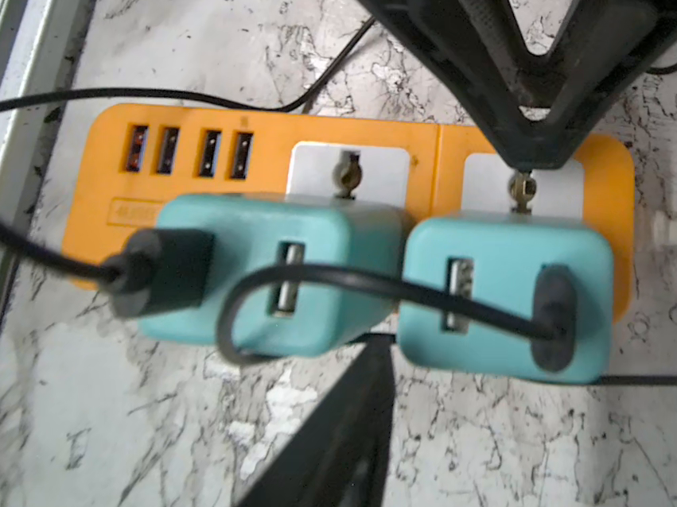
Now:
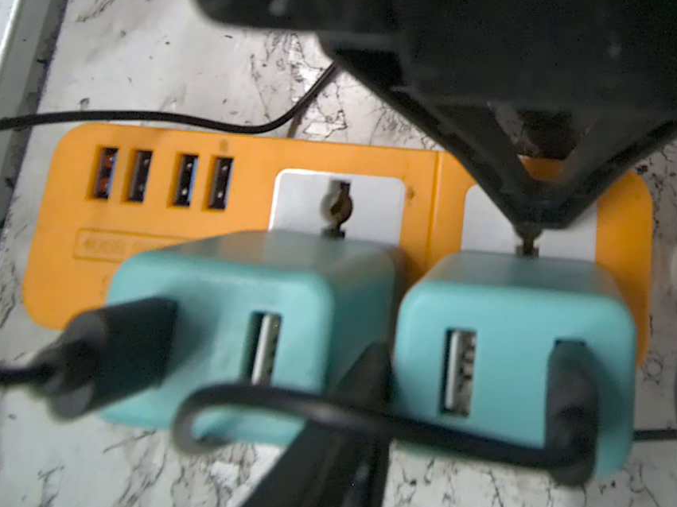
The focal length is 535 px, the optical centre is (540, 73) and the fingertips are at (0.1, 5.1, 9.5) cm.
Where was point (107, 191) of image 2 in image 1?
[138, 165]
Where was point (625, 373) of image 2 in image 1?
[605, 294]
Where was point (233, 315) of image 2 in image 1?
[263, 244]
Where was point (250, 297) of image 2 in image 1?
[278, 229]
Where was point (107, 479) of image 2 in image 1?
[131, 440]
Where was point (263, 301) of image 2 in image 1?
[289, 232]
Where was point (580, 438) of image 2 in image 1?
[561, 325]
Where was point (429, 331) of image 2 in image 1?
[432, 260]
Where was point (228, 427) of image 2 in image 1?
[260, 340]
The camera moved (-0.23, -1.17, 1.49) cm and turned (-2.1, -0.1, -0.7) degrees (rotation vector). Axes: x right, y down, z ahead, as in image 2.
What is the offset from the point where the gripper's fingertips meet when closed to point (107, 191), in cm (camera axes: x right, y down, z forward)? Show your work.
Same point in image 1: (138, 165)
Lens distortion: small
Corrected for the turn = (138, 165) rotated by (2.1, 0.1, 0.7) degrees = (141, 140)
Shift in y = 140 - 191 = -51 px
Pixels from centre = 140 - 73 = 67 px
Depth = (focal length * move down - pixels from centre * move ahead) / shift = (535 * (-1.17) - 67 * 1.49) / (-51) = (-625.95 - 99.83) / (-51) = -725.78 / (-51) = 14.2 cm
Right of the camera = (x - centre x) * depth / focal length = (107 - 540) * 14.2 / 535 = -11.5 cm
Down from the camera = (y - centre y) * depth / focal length = (191 - 73) * 14.2 / 535 = 3.1 cm
From the fingertips = (right, down, depth) - fingertips = (-11.5, 3.1, 14.2) - (0.1, 5.1, 9.5) = (-11.6, -2.0, 4.7) cm
Between the fingers? no
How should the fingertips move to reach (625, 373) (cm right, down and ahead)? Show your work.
Same point in image 1: (605, 294)
Lens distortion: small
Corrected for the turn = (605, 294) rotated by (2.1, 0.1, 0.7) degrees = (602, 272)
Shift in y = 272 - 373 = -101 px
Pixels from centre = 272 - 73 = 199 px
Depth = (focal length * move down - pixels from centre * move ahead) / shift = (535 * (-1.17) - 199 * 1.49) / (-101) = (-625.95 - 296.51) / (-101) = -922.46 / (-101) = 9.1 cm
Right of the camera ~ 1.5 cm
Down from the camera ~ 4.8 cm
From the fingertips = (right, down, depth) - fingertips = (1.5, 4.8, 9.1) - (0.1, 5.1, 9.5) = (1.4, -0.3, -0.4) cm
Between the fingers? yes
